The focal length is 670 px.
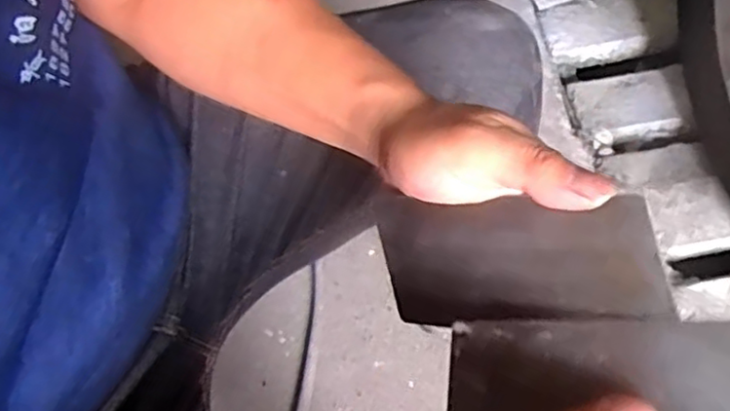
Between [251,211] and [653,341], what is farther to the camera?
[251,211]

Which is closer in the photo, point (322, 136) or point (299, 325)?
point (322, 136)

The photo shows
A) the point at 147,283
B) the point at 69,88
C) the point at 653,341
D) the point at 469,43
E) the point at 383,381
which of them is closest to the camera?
the point at 653,341

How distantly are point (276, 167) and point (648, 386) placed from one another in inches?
11.52

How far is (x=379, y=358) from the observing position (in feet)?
2.845

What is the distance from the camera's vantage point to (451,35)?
0.465 metres

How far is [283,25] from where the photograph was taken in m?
0.355

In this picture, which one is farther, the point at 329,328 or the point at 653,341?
the point at 329,328

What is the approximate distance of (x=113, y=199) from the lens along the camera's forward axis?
0.363 meters

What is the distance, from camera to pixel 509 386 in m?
0.294

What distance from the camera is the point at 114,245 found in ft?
1.184

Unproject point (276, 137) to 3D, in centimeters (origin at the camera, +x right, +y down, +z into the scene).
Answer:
(-6.3, -4.8, 48.0)

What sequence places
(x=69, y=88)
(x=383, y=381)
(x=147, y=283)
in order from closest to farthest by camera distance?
(x=69, y=88)
(x=147, y=283)
(x=383, y=381)

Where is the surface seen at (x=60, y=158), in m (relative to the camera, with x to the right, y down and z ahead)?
(-0.133, -0.021, 0.293)

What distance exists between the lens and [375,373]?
2.818 feet

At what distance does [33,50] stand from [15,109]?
27mm

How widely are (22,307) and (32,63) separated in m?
0.106

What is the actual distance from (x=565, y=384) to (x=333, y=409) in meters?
0.603

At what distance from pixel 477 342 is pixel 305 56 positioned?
16.8 cm

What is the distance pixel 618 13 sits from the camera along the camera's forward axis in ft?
3.908

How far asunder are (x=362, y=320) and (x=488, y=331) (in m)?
0.594

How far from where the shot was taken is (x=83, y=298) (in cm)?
34.4

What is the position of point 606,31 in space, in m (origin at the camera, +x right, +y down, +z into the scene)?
(0.423, -0.304, 1.175)
